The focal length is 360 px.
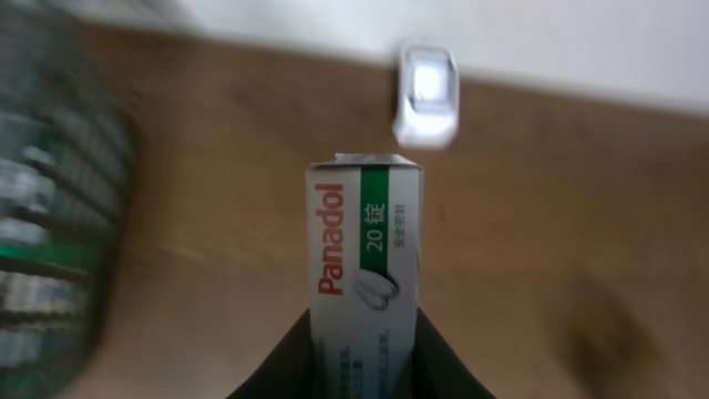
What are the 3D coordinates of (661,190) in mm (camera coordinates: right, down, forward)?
(581, -19, 679)

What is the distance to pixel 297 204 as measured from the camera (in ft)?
1.73

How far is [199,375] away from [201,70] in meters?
0.44

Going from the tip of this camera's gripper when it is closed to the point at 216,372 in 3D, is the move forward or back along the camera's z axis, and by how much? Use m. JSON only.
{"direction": "forward", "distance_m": 0.347}

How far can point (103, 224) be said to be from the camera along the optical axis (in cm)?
45.5

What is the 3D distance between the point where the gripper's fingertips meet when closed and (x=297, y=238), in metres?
0.43

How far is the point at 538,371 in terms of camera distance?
0.52 meters

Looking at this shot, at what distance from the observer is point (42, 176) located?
0.42m

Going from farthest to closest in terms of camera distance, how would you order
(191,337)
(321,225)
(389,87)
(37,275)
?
(389,87)
(191,337)
(37,275)
(321,225)

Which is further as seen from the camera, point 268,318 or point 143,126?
point 143,126

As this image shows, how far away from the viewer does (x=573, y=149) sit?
666 millimetres

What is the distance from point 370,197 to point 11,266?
0.48 metres

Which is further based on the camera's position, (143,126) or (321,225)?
(143,126)

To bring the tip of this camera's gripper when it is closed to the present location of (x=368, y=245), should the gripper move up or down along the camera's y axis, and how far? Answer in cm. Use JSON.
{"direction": "up", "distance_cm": 2.5}

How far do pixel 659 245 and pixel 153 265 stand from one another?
82.6cm

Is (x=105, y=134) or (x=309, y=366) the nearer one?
(x=309, y=366)

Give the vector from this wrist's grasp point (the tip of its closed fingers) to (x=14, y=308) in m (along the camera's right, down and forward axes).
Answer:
(-0.338, 0.074, 0.258)

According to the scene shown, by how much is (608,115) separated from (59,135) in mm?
915

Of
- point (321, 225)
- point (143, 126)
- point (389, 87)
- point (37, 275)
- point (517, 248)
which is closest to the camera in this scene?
point (321, 225)

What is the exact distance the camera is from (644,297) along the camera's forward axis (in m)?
0.60

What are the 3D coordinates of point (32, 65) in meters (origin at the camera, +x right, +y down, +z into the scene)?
(-0.386, -0.159, 0.423)

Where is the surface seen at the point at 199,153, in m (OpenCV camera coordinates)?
(-0.229, -0.068, 0.522)

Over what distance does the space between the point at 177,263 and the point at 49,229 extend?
14.3cm

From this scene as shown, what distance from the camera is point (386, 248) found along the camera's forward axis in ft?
0.23

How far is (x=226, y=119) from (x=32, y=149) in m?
0.23

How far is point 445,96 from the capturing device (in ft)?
1.81

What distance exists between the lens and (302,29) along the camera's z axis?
0.56 m
